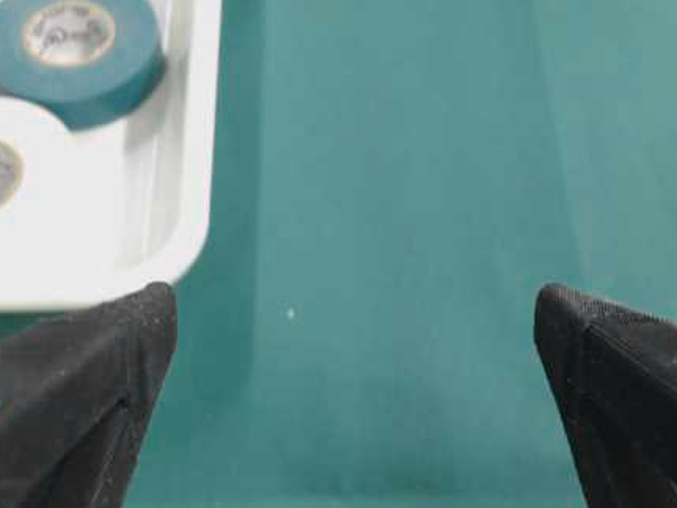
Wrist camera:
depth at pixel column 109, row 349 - 5.2 inches
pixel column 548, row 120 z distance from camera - 15.8 inches
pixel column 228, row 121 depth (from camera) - 15.8 inches
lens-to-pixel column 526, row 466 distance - 12.6 inches
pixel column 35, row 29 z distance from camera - 15.9 inches
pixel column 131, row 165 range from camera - 15.2 inches
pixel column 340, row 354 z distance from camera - 13.5 inches
